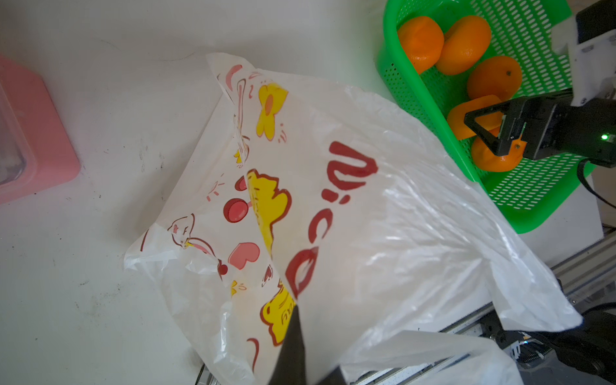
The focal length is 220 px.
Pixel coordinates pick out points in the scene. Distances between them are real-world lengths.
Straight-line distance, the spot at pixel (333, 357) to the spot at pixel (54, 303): 43 cm.
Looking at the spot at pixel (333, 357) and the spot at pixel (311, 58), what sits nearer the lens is the spot at pixel (333, 357).
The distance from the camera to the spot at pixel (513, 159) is 35 cm.
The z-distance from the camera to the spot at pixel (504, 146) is 30 cm.
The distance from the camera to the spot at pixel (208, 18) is 32 cm.
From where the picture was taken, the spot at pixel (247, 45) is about 33 cm away.
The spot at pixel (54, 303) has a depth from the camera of 30 cm.
